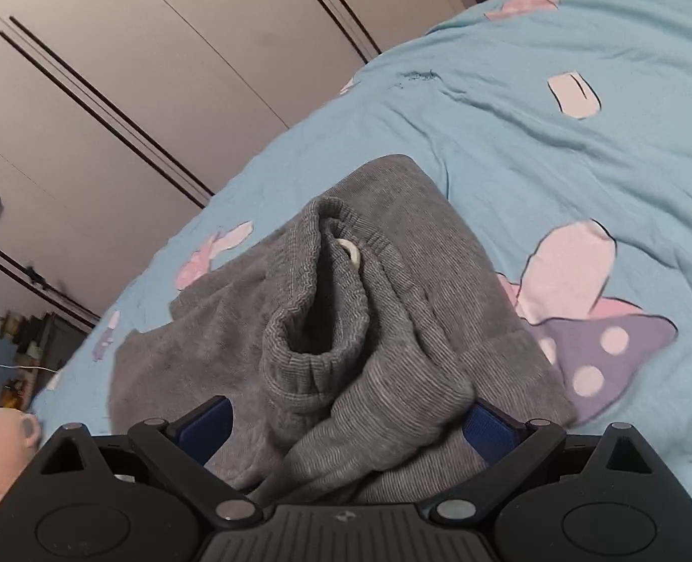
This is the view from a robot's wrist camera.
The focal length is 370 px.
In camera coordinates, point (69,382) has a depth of 69.1 cm.
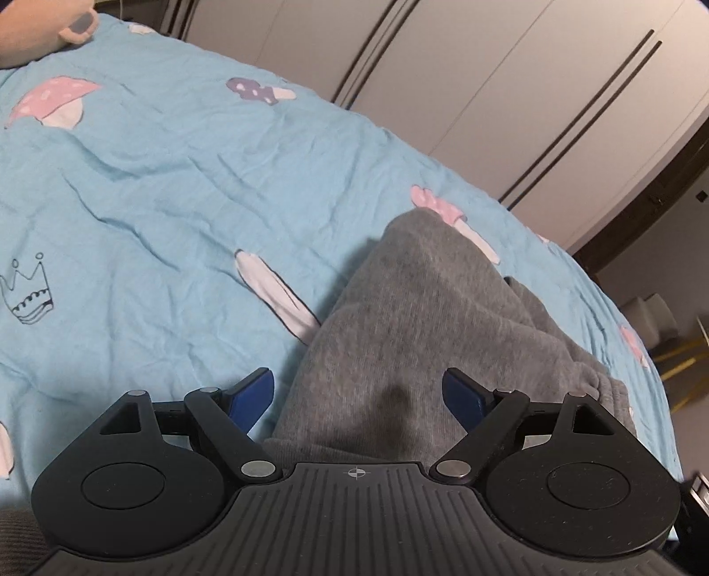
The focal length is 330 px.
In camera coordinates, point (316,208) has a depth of 32.9 cm.
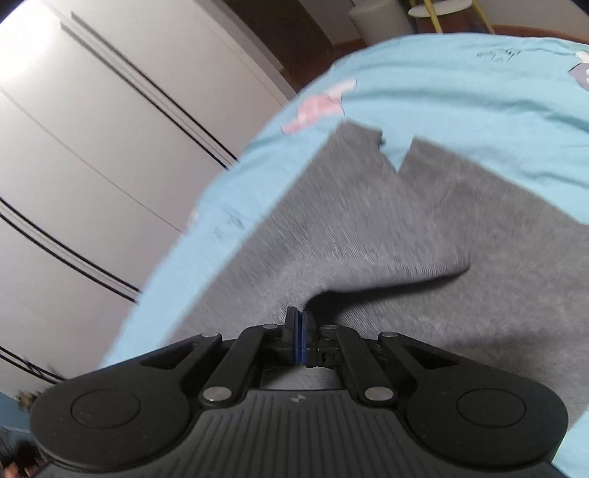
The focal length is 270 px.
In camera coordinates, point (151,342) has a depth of 42.1 cm.
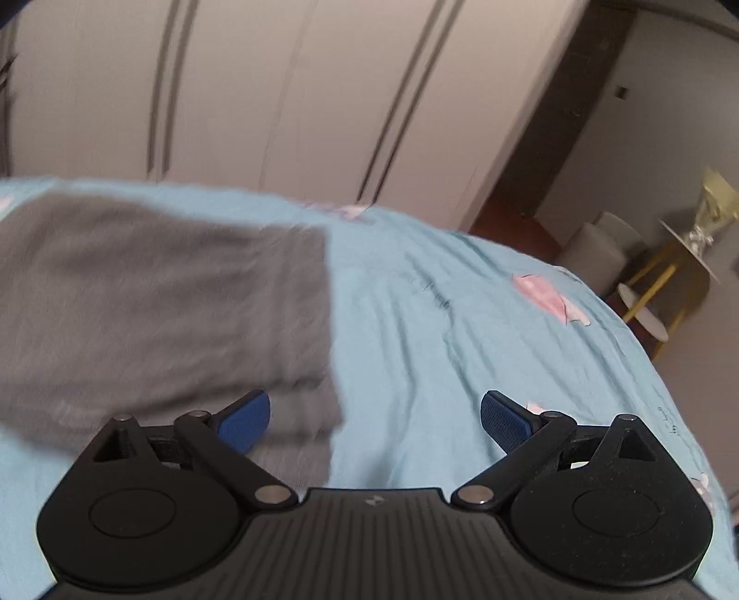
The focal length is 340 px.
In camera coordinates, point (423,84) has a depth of 107.3 cm.
